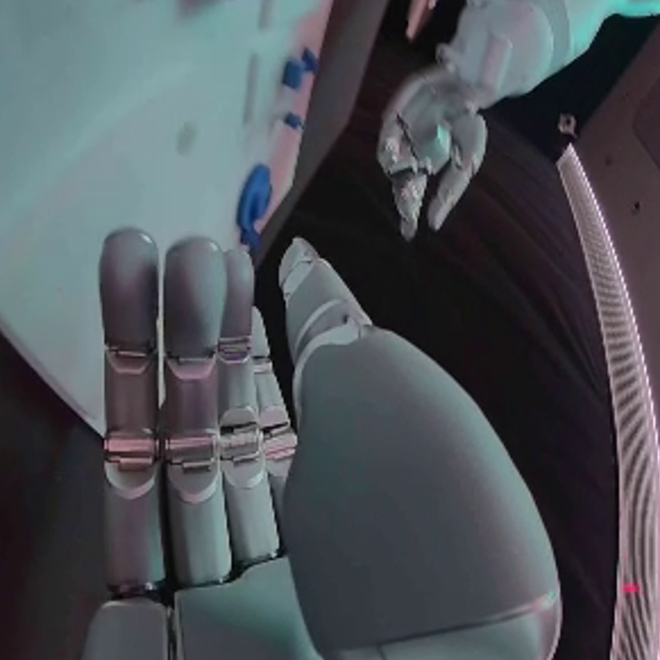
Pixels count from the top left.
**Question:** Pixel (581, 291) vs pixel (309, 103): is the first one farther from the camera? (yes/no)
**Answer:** Yes

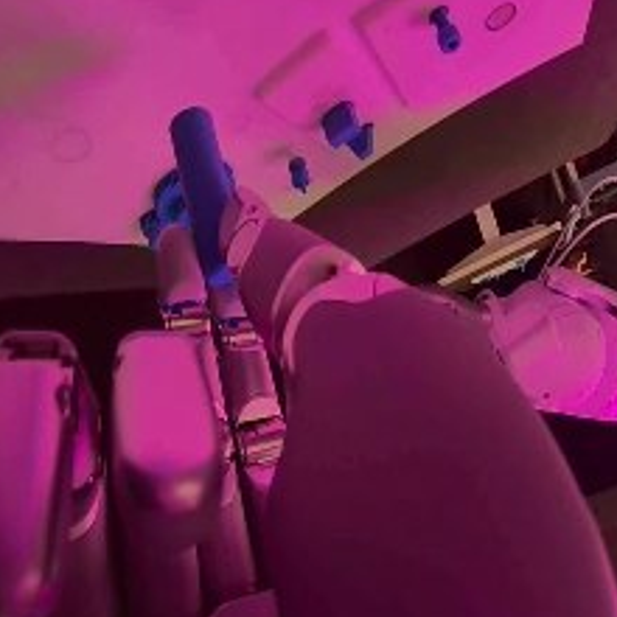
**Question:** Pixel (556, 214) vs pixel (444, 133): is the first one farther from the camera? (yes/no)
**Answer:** Yes

